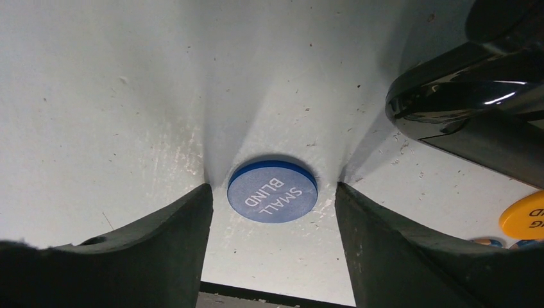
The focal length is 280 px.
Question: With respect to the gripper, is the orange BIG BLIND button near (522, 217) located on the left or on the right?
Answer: right

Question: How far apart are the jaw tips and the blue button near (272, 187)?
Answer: 0.005 metres

